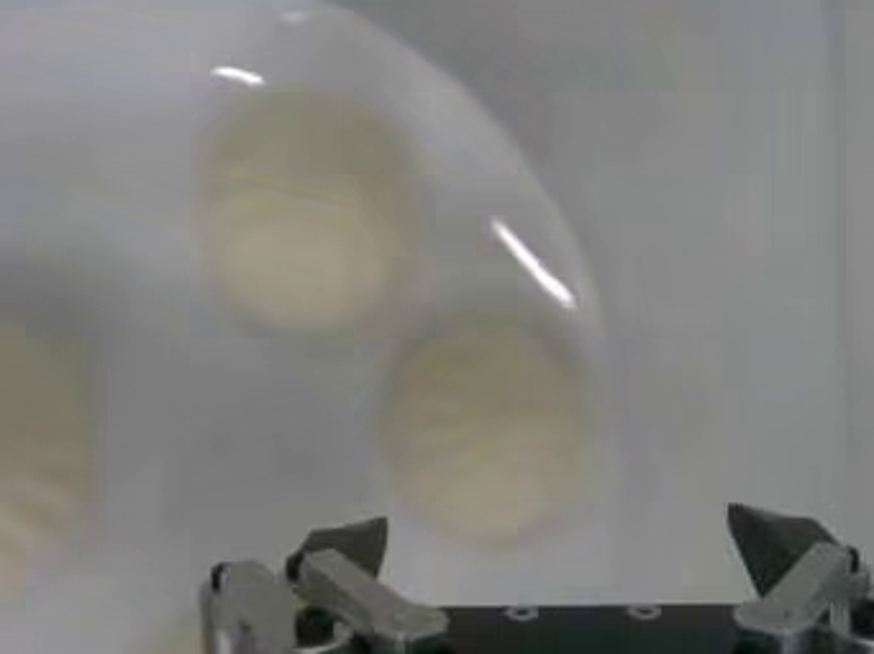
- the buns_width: 9.1 cm
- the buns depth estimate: 34.5 cm
